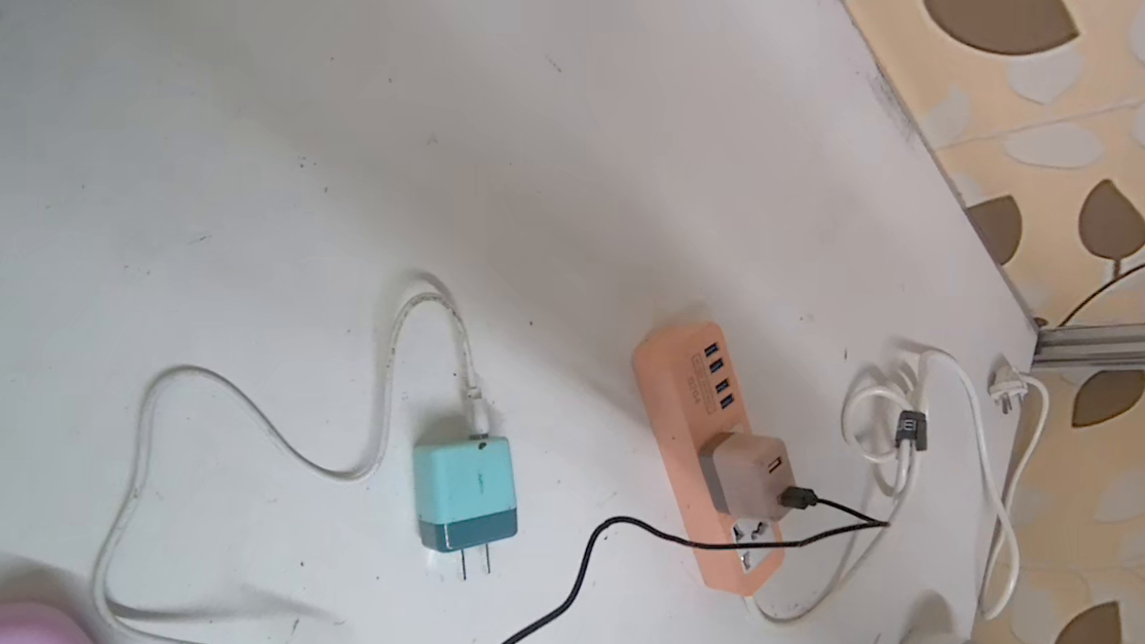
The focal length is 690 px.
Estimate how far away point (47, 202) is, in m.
0.234
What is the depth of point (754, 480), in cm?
36.4
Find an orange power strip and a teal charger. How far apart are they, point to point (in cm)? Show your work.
Orange power strip: pixel (691, 386), depth ≈ 38.7 cm
Teal charger: pixel (465, 481), depth ≈ 30.5 cm
Difference in the image plane ≈ 11.7 cm
Depth difference = 38.7 − 30.5 = 8.2 cm
Distance = √(difference in the image plane² + depth difference²) = √(11.7² + 8.2²) = 14.3 cm
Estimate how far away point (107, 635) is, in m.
0.246
